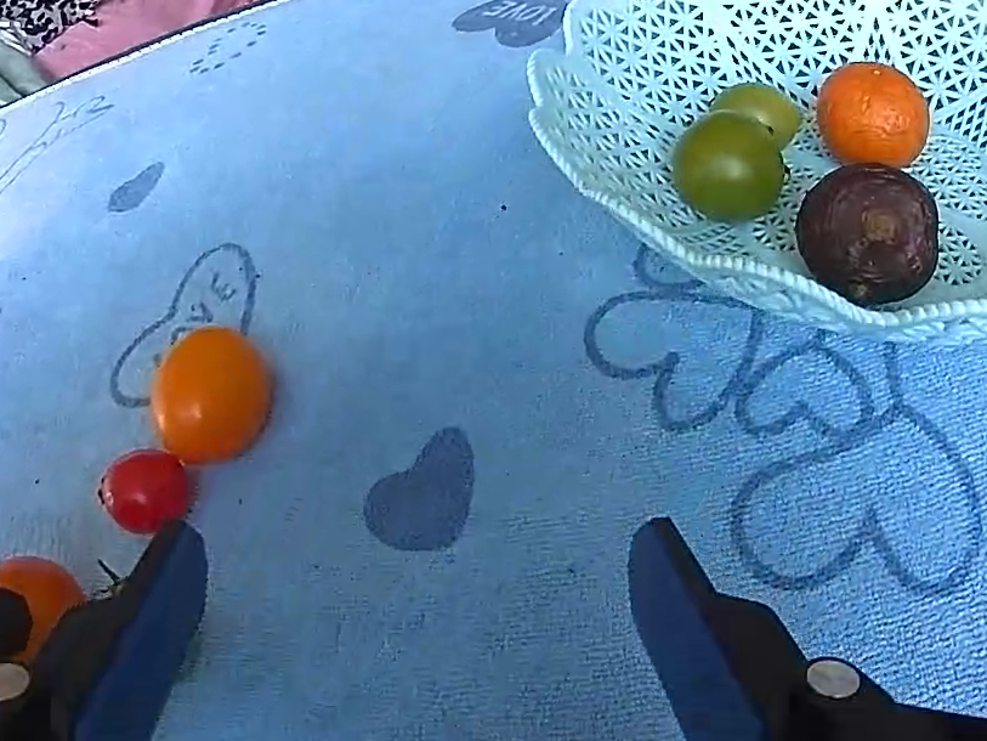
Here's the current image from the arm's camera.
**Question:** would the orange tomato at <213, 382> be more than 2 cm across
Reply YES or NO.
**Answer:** YES

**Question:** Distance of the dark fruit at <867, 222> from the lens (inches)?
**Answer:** About 6.6 in

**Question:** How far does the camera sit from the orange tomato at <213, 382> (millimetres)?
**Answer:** About 216 mm

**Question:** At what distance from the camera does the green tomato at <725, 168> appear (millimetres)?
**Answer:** About 202 mm

